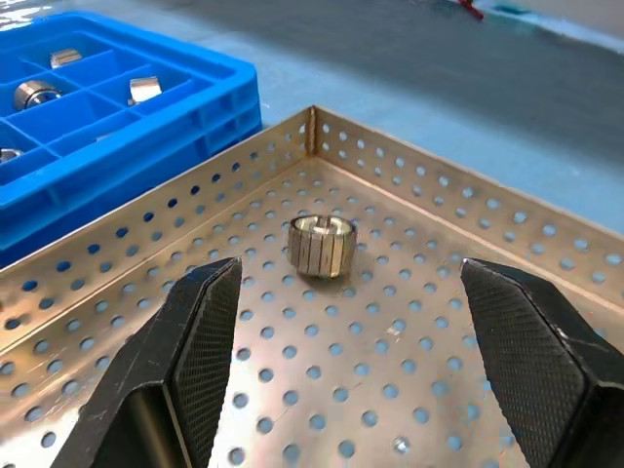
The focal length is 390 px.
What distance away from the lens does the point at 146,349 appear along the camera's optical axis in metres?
0.063

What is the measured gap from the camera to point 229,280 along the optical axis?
0.090m

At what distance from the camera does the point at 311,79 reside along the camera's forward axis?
0.363m

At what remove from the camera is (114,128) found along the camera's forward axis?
24.7cm

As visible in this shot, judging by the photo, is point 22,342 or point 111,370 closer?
point 111,370

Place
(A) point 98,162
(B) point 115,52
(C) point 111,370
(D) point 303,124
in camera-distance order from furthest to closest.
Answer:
(B) point 115,52, (D) point 303,124, (A) point 98,162, (C) point 111,370

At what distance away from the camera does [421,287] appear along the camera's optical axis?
0.659ft

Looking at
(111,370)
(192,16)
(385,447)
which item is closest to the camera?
(111,370)

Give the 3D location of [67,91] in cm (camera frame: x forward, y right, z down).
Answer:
(29.1, -18.1, -10.9)

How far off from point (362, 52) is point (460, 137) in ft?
0.603

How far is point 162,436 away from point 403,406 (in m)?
0.126

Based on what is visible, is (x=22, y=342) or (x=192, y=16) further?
(x=192, y=16)

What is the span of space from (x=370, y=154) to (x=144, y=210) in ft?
0.457

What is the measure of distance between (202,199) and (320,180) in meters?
0.081

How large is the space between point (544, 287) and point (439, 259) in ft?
0.458

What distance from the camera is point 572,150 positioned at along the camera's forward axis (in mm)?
277

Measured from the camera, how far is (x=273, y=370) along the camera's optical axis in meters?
0.170

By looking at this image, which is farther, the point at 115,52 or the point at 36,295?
the point at 115,52

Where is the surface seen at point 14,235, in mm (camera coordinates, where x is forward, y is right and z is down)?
(167, -127, 1)

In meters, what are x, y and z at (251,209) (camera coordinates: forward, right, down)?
(0.240, -0.033, -0.015)

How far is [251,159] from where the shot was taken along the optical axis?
0.236 m

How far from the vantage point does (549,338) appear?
6.6 cm

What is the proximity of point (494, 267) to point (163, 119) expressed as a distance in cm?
18.4
